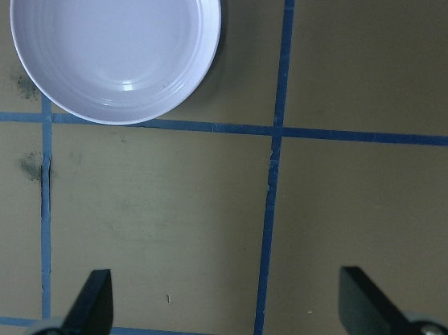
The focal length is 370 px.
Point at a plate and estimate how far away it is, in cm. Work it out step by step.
Position in the image: (115, 27)
Edge pixels: (13, 36), (218, 36)
Span in pixels = 218 − 13 = 205 px
Physical span ≈ 19.6 cm
Distance = focal length × physical span ÷ span in pixels = 370 × 19.6 ÷ 205 = 35.4 cm
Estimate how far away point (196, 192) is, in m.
0.396
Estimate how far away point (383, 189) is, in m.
0.386
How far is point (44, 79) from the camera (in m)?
0.366
